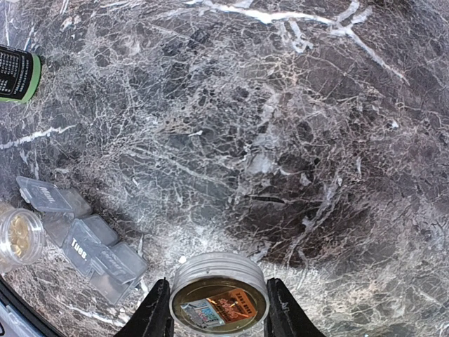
**Sideways distance, fingertips to the lid at column 44, row 196?
1: right 10 centimeters
2: left 10 centimeters**
2

**Report the horizontal and vertical correction that brings the gripper in line with the bottle at column 21, row 67.
1: right 17 centimeters, up 10 centimeters
2: left 17 centimeters, up 10 centimeters
3: right 17 centimeters, down 10 centimeters
4: left 17 centimeters, down 10 centimeters**
2

**After a 1.6 centimeters push forward along its pointing axis, is the end effector still shy of the lid at column 44, row 196?
1: Yes
2: No**
1

